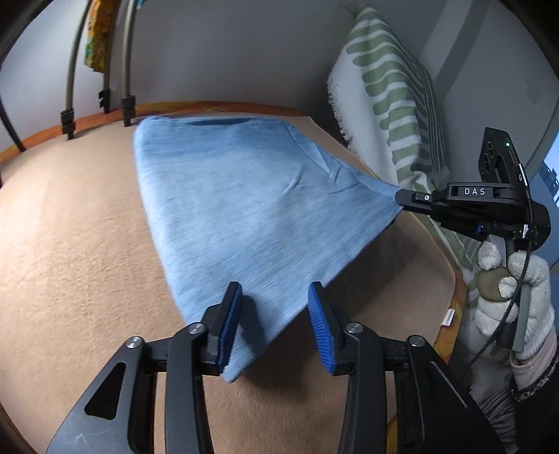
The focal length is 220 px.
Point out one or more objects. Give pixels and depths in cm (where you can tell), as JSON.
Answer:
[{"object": "tan blanket", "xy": [70, 244]}, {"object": "green-and-white striped pillow", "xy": [394, 104], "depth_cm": 36.4}]

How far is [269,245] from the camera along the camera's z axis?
0.141 metres

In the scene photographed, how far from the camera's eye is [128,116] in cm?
23.3

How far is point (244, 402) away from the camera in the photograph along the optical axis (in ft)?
0.350

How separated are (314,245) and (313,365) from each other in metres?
0.090

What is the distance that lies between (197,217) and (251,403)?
0.133 metres

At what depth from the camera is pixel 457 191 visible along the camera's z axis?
13.2cm

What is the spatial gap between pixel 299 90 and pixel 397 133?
0.919 feet

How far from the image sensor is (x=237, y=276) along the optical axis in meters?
0.122

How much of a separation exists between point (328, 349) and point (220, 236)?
9.8 cm

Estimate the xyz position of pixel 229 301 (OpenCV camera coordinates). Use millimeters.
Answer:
(-21, 31, 94)

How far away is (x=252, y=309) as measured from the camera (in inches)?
4.33

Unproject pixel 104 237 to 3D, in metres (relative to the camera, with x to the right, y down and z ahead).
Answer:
(-0.144, 0.004, 0.140)

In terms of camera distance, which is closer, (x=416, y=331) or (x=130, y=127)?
(x=416, y=331)

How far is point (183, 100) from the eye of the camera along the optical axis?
357 millimetres

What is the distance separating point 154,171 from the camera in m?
0.158

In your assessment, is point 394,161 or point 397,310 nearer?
point 397,310

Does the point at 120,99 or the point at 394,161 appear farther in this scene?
the point at 394,161
